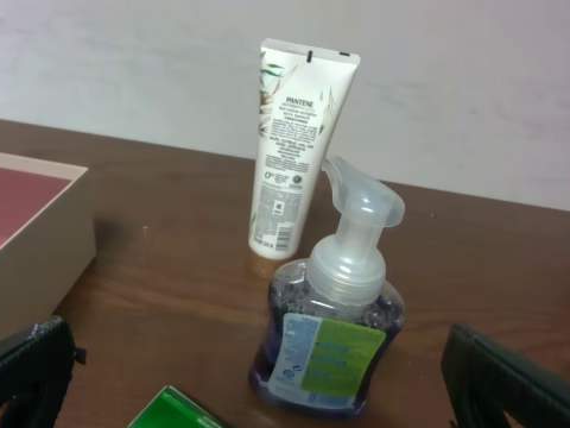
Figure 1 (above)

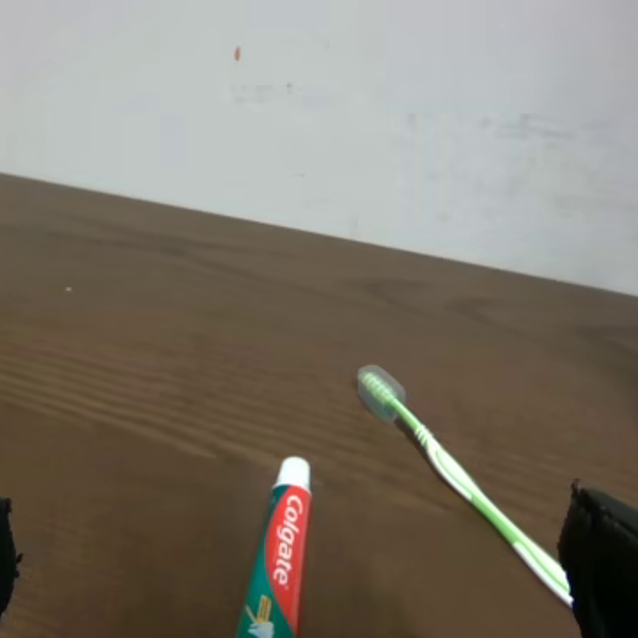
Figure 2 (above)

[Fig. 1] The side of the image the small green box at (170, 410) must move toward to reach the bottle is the right.
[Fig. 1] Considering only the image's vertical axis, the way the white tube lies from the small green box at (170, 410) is up.
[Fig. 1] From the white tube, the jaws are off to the left as seen in the photo.
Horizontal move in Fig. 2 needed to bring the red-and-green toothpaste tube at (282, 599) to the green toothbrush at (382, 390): right.
